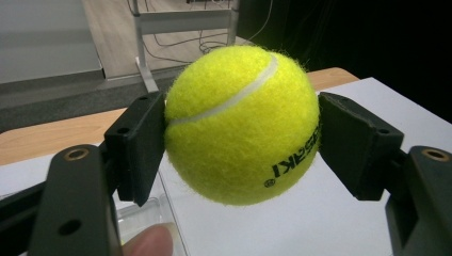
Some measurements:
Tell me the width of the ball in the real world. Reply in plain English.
5.3 cm or so.
